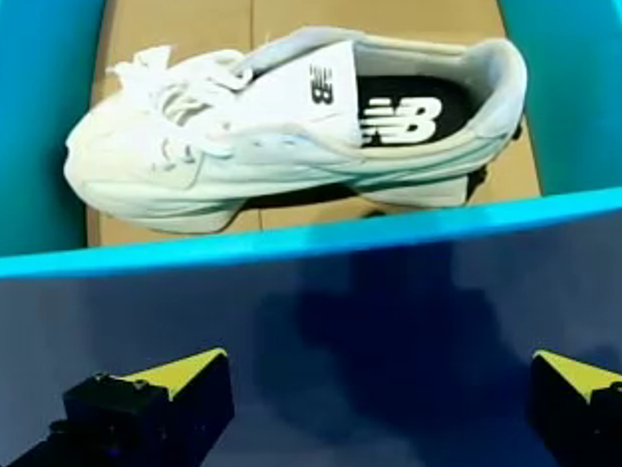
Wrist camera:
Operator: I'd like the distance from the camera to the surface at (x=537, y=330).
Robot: 0.279 metres
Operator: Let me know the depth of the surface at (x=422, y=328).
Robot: 0.285 metres
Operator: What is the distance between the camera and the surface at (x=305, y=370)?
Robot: 0.288 metres
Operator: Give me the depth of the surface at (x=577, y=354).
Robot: 0.276 metres
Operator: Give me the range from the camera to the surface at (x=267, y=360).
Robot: 0.290 metres
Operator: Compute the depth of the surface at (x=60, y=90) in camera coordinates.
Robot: 0.264 metres
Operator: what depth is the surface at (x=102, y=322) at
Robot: 0.299 metres
